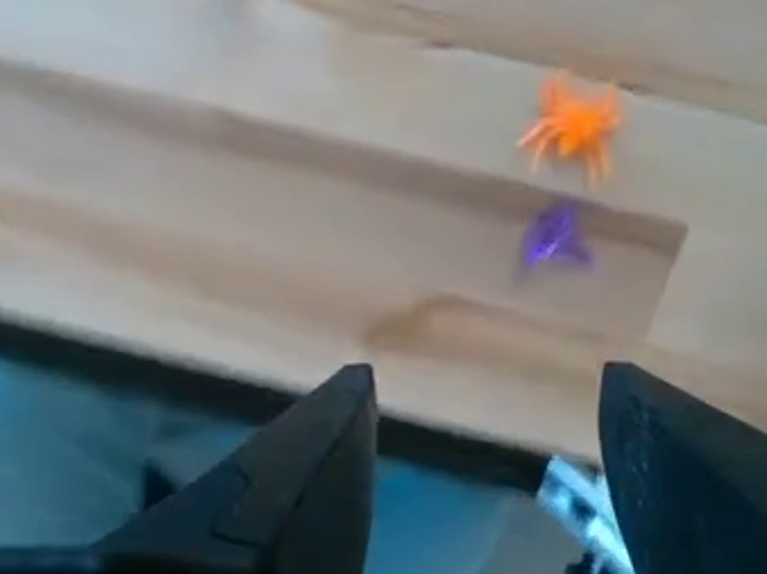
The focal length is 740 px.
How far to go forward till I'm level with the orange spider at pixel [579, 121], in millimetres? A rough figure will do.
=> around 128 mm
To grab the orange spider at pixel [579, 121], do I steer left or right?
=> right
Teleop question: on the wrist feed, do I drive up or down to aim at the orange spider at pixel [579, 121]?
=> up
